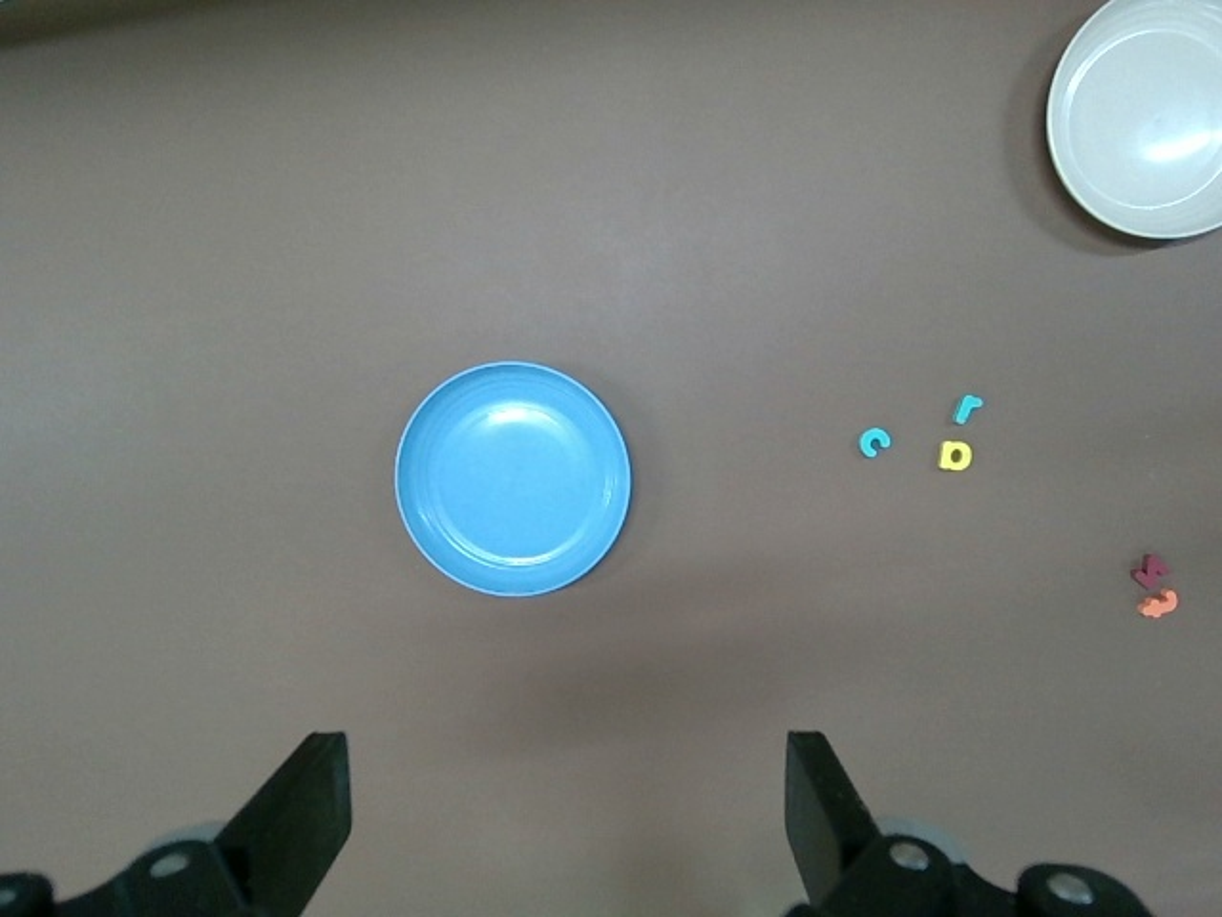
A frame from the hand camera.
Prompt: More than 44 centimeters wide: is that true of the blue plate? (yes/no)
Response: no

